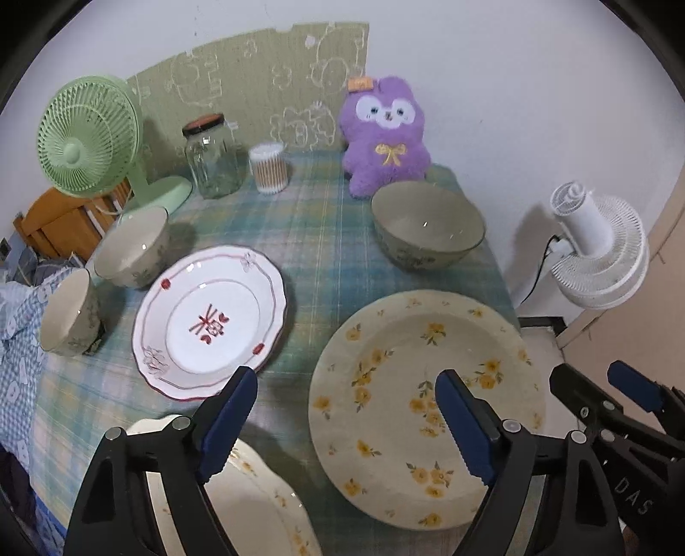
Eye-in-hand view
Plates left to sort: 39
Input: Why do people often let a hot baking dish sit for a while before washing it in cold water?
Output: Because a sudden change in temperature can make the dish crack.
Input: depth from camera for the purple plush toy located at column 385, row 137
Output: approx. 320mm
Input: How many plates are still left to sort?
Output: 39 plates
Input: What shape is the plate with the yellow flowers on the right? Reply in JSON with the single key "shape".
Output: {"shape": "round"}
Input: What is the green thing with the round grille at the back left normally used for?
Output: blowing air to cool people
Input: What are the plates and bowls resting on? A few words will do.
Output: a table with a plaid cloth
